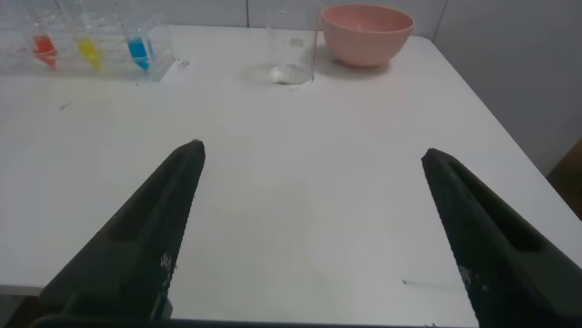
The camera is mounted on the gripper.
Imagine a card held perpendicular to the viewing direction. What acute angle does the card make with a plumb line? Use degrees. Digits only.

43

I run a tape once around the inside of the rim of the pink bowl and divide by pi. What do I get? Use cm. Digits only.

14

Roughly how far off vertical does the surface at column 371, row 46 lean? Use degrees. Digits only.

18

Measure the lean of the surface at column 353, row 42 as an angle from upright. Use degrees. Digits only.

20

